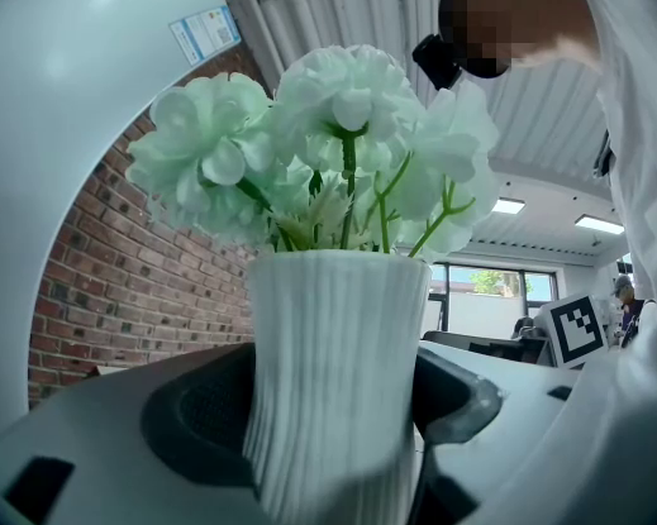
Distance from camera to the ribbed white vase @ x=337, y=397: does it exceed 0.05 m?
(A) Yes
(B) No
A
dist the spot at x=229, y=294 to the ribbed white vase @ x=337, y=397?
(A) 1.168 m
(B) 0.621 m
A
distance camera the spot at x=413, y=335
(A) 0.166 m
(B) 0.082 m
B
